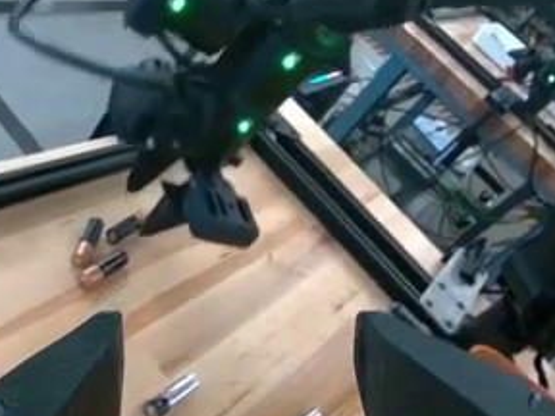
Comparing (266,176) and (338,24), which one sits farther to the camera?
(266,176)

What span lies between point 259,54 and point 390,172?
2567 millimetres

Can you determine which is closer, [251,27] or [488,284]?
[251,27]

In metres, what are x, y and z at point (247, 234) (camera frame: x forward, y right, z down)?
(0.450, -0.023, 0.019)

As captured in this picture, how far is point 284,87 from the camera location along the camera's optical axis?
43.1 centimetres

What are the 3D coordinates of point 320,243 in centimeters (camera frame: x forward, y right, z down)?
(71.7, 4.6, 4.1)

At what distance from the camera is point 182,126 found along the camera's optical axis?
1.417ft

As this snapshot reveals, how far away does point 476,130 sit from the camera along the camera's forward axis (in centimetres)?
170.6

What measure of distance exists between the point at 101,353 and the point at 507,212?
2918mm

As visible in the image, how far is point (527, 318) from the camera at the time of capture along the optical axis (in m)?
0.647

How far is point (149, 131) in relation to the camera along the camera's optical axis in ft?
1.388

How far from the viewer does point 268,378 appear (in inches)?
20.57

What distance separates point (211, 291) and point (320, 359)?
122 millimetres

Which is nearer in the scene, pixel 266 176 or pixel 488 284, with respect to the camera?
pixel 266 176

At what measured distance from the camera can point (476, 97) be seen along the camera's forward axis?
1.688m

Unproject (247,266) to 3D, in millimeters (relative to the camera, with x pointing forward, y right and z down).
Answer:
(607, -31, 57)

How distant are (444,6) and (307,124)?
48.3 centimetres

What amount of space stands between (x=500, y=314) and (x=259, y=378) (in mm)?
300

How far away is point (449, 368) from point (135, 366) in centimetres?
39.5

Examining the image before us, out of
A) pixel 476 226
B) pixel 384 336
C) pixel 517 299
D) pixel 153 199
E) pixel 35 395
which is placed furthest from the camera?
pixel 476 226

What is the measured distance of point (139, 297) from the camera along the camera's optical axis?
0.494 metres

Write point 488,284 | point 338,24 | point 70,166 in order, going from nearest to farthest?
point 338,24
point 70,166
point 488,284

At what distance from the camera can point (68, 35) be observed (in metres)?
2.483
